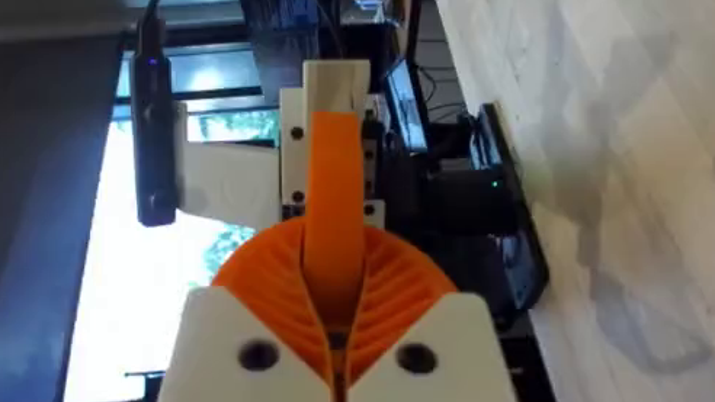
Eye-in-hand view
**Question:** I want the one farther from the camera, the spot at x=58, y=131 or the spot at x=654, y=21. Tell me briefly.
**Answer:** My answer is the spot at x=58, y=131.

**Question:** Camera-to-spot at x=189, y=95 range? Tell me briefly.
**Answer:** I'd say 3.55 metres.

**Question:** which is nearer, the spot at x=544, y=74 or the spot at x=79, y=196
Tell me briefly.
**Answer:** The spot at x=544, y=74, by the look of it.

**Question:** Range to the spot at x=55, y=222? Tell me briefly.
**Answer:** I'd estimate 2.81 metres.

**Question:** Tell me the distance from the viewpoint to the spot at x=484, y=80. Tell me briefly.
**Answer:** The depth is 0.56 metres.

**Question:** Find the distance between the spot at x=484, y=80 and the spot at x=55, y=222. Tell me briefly.
**Answer:** ~2.89 metres

